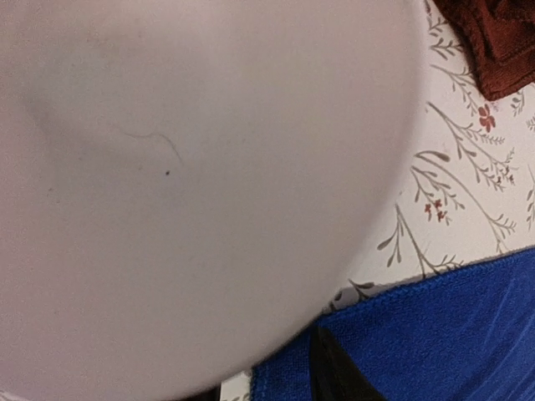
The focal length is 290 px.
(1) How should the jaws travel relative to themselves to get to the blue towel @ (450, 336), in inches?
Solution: right 3.8 inches; down 1.1 inches; forward 0.4 inches
